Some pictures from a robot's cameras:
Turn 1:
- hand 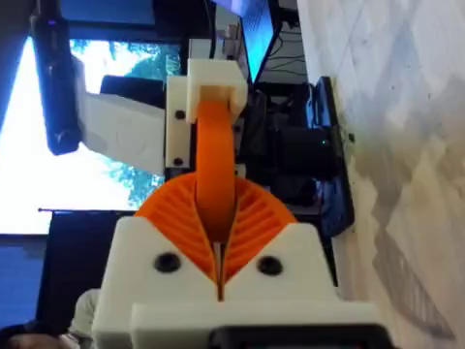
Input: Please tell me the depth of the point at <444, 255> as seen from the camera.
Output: Roughly 25.2 cm from the viewpoint.
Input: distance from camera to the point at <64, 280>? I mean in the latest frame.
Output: Estimated at 178.3 cm.
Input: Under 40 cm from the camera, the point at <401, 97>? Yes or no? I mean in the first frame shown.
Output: Yes.
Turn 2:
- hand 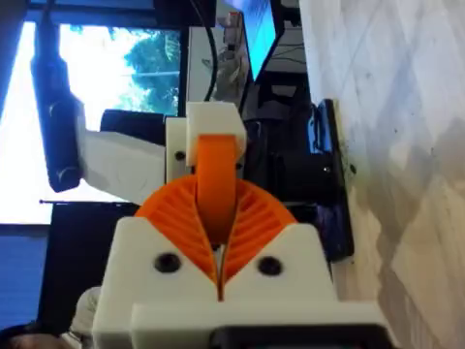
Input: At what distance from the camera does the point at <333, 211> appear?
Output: That's 42.3 cm.
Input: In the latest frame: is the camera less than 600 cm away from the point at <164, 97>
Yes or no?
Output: Yes.
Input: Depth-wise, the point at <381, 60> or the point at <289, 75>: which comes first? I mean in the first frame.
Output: The point at <381, 60> is nearer the lens.
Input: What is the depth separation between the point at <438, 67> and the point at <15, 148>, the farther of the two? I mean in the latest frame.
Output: About 211.8 cm further away.
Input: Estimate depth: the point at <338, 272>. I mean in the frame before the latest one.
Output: It's roughly 42.3 cm from the lens.
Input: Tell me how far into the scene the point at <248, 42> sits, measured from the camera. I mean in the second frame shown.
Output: Roughly 107.0 cm from the viewpoint.
